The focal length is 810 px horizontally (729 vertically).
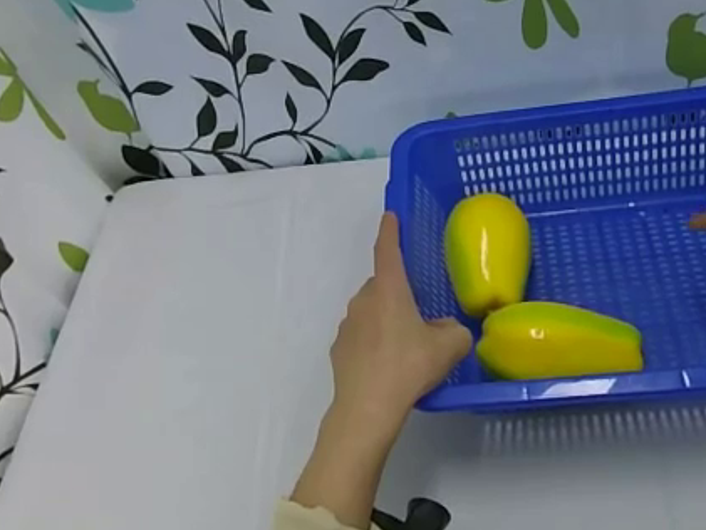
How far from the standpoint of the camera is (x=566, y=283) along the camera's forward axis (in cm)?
63.9

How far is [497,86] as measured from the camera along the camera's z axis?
71.0 centimetres

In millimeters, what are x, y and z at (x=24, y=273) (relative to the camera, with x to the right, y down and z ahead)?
(-273, 6, 706)

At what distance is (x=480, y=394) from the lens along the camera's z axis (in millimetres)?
502

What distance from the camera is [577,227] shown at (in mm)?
661

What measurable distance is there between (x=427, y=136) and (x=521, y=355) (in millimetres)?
207

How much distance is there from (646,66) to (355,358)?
40.1cm

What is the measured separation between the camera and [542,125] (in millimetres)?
624

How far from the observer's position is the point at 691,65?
66.9 centimetres

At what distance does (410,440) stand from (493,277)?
0.455ft

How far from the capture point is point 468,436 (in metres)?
0.582

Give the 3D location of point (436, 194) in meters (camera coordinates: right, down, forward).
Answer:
(0.067, -0.062, 0.642)

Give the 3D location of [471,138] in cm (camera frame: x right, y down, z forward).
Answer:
(9.6, -11.3, 64.0)

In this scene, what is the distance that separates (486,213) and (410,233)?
0.073 metres

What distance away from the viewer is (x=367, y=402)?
462 millimetres

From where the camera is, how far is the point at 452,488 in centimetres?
56.6
